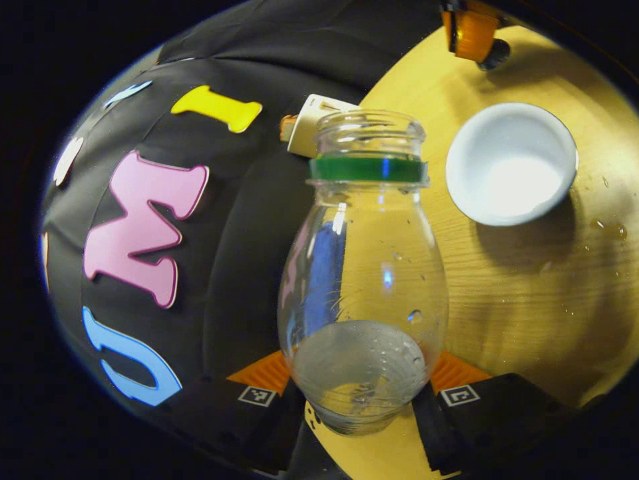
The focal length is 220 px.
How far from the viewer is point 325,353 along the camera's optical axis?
65 mm

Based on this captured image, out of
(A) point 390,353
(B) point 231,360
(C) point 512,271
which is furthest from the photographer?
(B) point 231,360

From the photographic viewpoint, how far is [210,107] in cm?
42.5

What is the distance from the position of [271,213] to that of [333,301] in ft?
1.536

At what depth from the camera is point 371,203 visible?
2.50 inches

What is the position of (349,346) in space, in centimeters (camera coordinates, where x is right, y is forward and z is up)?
(0.9, 6.2, -4.0)

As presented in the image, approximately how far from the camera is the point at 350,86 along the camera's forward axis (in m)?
0.488

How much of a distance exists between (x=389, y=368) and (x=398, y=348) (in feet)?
0.033

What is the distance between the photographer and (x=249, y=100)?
44.8 centimetres

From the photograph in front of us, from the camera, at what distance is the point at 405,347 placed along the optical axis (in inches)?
2.37

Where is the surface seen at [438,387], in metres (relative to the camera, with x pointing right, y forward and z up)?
(0.046, 0.058, -0.071)

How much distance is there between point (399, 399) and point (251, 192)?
52.2cm

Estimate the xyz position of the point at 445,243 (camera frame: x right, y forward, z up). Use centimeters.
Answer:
(11.3, 16.8, -0.3)

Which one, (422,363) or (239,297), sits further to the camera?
(239,297)

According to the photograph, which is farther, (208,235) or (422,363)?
(208,235)

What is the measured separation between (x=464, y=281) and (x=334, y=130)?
0.515ft

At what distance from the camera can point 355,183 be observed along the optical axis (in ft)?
0.205

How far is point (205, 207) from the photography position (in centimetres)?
43.9

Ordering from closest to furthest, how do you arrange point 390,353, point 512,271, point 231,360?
1. point 390,353
2. point 512,271
3. point 231,360

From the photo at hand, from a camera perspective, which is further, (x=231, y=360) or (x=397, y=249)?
(x=231, y=360)

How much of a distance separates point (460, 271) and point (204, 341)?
0.491 meters

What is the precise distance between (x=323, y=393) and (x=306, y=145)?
1.885ft

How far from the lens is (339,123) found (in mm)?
64
